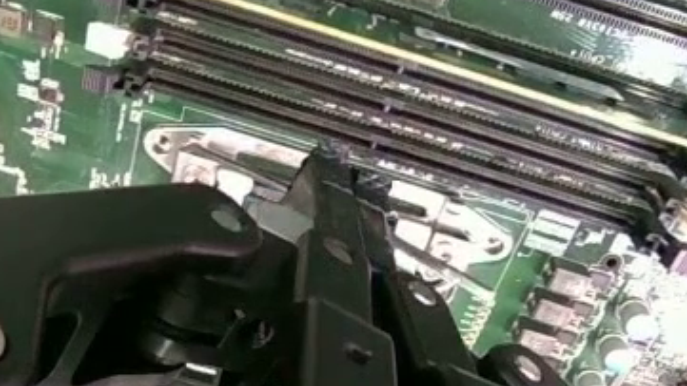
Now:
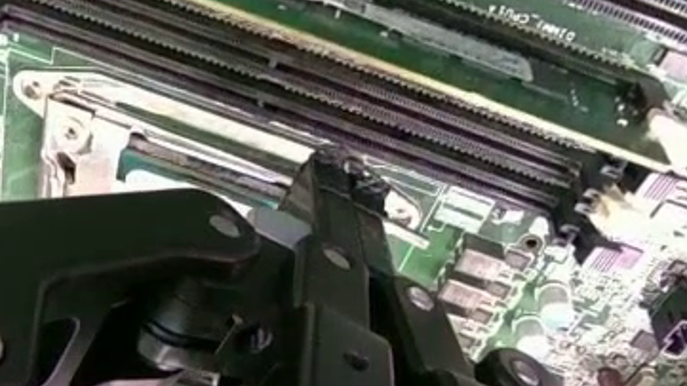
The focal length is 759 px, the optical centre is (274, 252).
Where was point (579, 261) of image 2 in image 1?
[665, 267]
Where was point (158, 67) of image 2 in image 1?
[283, 116]
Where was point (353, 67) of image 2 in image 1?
[453, 109]
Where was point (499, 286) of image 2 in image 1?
[583, 305]
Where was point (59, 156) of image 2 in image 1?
hidden
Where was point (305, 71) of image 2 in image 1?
[414, 113]
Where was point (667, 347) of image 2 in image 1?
out of view
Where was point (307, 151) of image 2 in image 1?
[411, 187]
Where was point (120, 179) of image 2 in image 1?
hidden
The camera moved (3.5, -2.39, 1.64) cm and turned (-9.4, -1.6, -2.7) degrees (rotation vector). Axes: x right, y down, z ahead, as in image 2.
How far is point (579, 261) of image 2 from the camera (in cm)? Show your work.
In image 1: (665, 267)
Lens distortion: small
Without the rotation = (665, 267) rotated by (9.4, 1.6, 2.7) degrees = (697, 161)
Shift in x = 697 - 579 = 118 px
Pixels from centre = 697 - 274 = 423 px
Depth = (focal length · move right - pixels from centre · move ahead) / shift = (759 · 3.5 - 423 · 1.64) / 118 = (2656.5 - 693.72) / 118 = 1962.78 / 118 = 16.6 cm
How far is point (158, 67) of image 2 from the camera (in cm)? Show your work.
In image 1: (283, 116)
Lens distortion: small
Without the rotation = (283, 116) rotated by (9.4, 1.6, 2.7) degrees = (315, -17)
Shift in x = 315 - 158 = 157 px
Pixels from centre = 315 - 274 = 41 px
Depth = (focal length · move right - pixels from centre · move ahead) / shift = (759 · 3.5 - 41 · 1.64) / 157 = (2656.5 - 67.24) / 157 = 2589.26 / 157 = 16.5 cm
